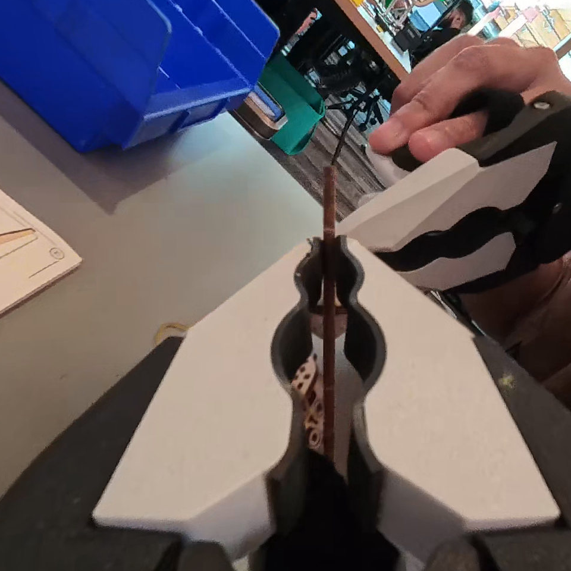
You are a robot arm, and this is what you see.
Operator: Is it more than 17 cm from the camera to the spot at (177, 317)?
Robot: Yes.
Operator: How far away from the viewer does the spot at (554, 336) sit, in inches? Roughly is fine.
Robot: 13 in.
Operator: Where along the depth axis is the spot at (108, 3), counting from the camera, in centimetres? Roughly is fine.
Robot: 25 cm.
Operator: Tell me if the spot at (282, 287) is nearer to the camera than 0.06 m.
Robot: No.
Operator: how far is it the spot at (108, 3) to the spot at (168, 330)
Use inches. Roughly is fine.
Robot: 7 in.
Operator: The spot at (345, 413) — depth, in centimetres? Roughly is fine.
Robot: 33 cm.
